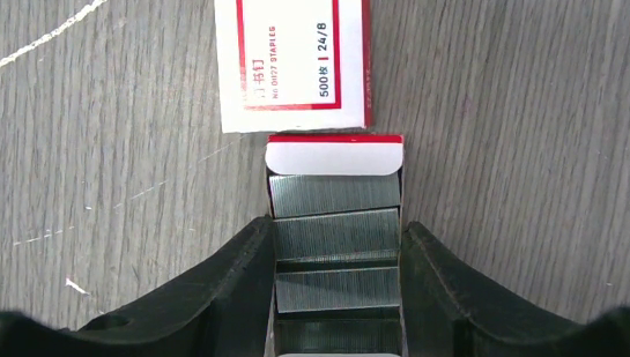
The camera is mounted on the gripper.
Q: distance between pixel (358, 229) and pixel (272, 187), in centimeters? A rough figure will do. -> About 3 cm.
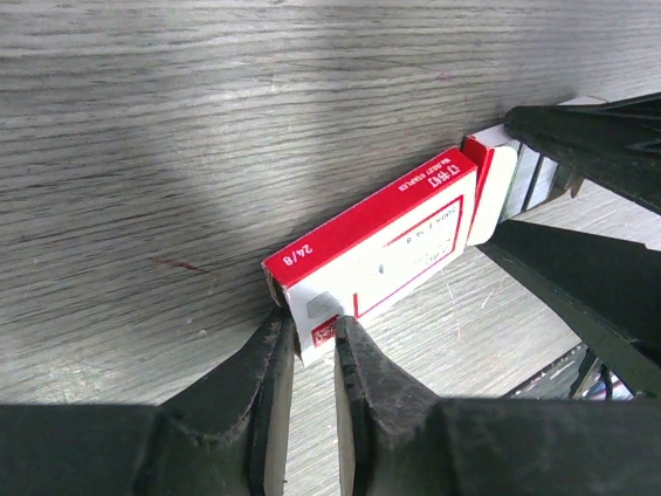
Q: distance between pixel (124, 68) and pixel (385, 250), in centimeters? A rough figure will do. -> About 8 cm.
